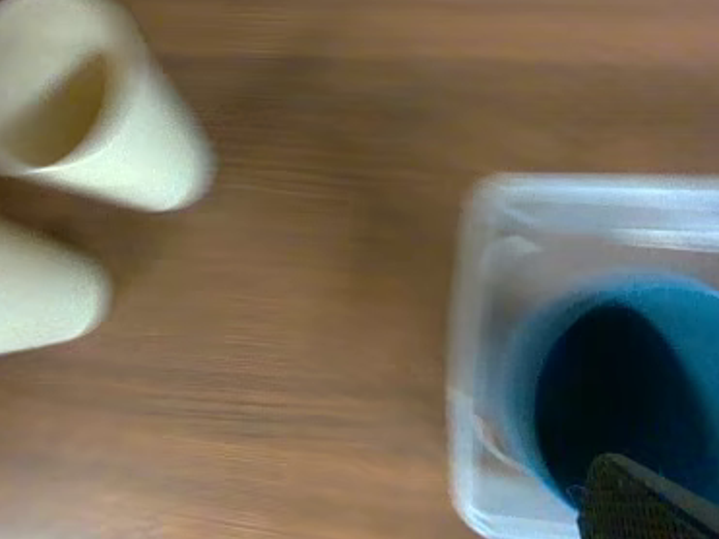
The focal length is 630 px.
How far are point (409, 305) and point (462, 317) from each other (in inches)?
1.38

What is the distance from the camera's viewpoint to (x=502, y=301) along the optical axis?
429 millimetres

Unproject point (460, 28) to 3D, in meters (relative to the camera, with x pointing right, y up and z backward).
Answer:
(0.069, 0.169, -0.448)

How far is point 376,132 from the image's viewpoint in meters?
0.444

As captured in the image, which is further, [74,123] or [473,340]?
[473,340]

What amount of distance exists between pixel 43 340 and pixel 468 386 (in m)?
0.276

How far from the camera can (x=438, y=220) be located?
43.6 cm

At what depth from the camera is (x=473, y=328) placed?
1.407 ft

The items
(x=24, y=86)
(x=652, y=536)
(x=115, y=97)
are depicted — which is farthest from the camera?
(x=115, y=97)

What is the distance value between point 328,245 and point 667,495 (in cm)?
36.4

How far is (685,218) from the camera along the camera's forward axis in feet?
1.406

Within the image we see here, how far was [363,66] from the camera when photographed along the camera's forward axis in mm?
449

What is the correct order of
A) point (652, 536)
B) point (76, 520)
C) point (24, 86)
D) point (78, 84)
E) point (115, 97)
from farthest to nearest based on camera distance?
point (76, 520) > point (115, 97) > point (78, 84) > point (24, 86) > point (652, 536)

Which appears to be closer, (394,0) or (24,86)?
(24,86)

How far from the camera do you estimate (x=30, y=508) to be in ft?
1.422

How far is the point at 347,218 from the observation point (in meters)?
0.439

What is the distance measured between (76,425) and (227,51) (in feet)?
0.971

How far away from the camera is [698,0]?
44.2cm

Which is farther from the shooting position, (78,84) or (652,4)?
(652,4)

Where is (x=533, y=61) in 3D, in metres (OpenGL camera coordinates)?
(0.117, 0.142, -0.443)

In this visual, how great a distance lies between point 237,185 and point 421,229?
0.134 metres

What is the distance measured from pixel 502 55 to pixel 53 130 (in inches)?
11.82

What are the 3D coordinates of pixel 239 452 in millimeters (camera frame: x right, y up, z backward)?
(-84, -127, -429)
